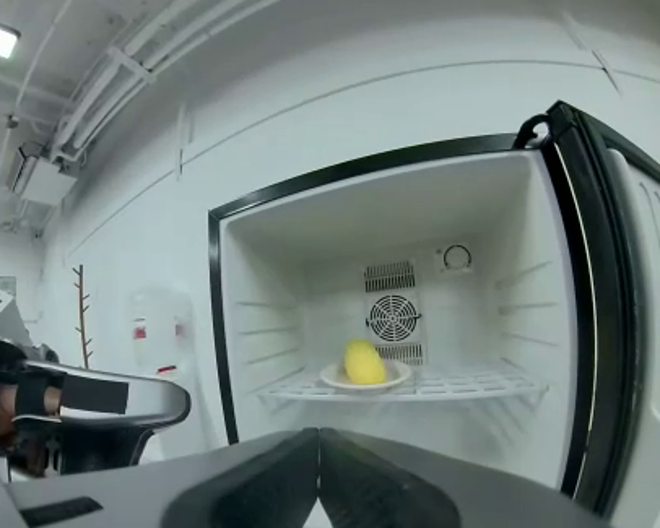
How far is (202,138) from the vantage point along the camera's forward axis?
4.652 feet

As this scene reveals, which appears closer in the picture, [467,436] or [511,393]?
[511,393]

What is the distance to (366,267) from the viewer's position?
45.0 cm

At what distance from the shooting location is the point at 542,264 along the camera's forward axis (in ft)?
0.69

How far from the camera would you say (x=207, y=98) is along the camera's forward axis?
1.51 metres

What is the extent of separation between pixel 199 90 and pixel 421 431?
91.71 inches

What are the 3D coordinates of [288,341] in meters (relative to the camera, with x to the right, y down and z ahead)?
(-0.072, 0.133, 0.403)

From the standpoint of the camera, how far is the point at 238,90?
1.40 meters

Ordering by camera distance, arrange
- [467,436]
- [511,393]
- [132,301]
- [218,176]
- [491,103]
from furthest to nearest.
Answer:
[218,176], [132,301], [491,103], [467,436], [511,393]

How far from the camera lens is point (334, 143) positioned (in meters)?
1.06

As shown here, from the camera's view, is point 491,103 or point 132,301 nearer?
point 491,103

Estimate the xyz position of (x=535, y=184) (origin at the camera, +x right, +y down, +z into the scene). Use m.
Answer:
(0.205, -0.087, 0.207)

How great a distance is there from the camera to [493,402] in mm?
332

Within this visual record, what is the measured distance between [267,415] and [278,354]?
95 millimetres

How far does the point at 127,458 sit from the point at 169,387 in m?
0.07

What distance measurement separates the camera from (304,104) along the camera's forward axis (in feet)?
3.83

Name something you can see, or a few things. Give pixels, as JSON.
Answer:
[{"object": "fridge door", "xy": [629, 346]}, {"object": "white plate", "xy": [397, 376]}]

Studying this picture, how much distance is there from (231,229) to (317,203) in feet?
0.40
